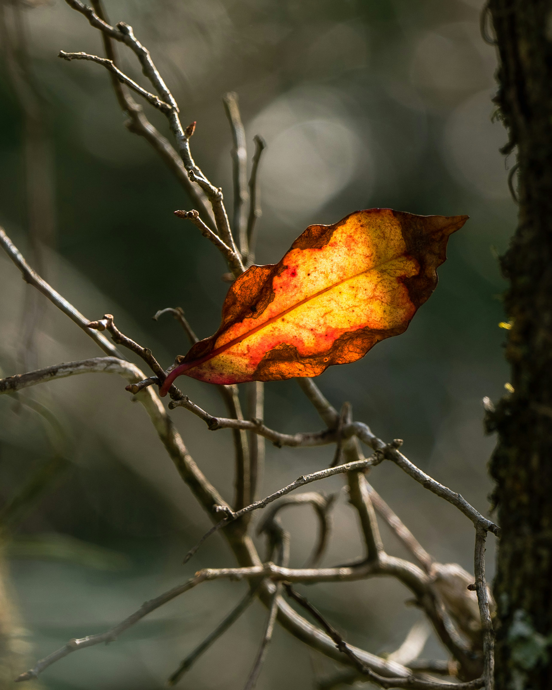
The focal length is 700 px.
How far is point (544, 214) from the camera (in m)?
0.125
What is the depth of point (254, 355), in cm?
15.8
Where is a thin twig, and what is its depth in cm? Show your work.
Location: (202, 577)
Opposite edges: (16, 681), (419, 571)
Size in pixels = √((419 − 16)² + (681 − 571)²) = 418 px
Actual size ≈ 10.1 cm
Depth = focal length × actual size ÷ size in pixels = 700 × 10.1 ÷ 418 = 16.9 cm
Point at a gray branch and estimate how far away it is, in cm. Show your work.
Location: (237, 169)
Opposite edges: (232, 92), (244, 257)
Size in pixels = √((244 − 232)² + (257 − 92)²) = 165 px
Actual size ≈ 5.3 cm
Depth = focal length × actual size ÷ size in pixels = 700 × 5.3 ÷ 165 = 22.5 cm
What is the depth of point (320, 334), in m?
0.154
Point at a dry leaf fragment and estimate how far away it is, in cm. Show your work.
Location: (324, 299)
Opposite edges: (161, 390), (467, 216)
Size in pixels = √((467 − 161)² + (390 − 216)²) = 352 px
Actual size ≈ 7.6 cm
Depth = focal length × actual size ÷ size in pixels = 700 × 7.6 ÷ 352 = 15.1 cm
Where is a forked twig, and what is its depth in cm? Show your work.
Location: (119, 76)
Opposite edges: (60, 50), (172, 108)
Size in pixels = √((172 − 60)² + (108 − 50)²) = 126 px
Actual size ≈ 2.8 cm
Depth = focal length × actual size ÷ size in pixels = 700 × 2.8 ÷ 126 = 15.6 cm
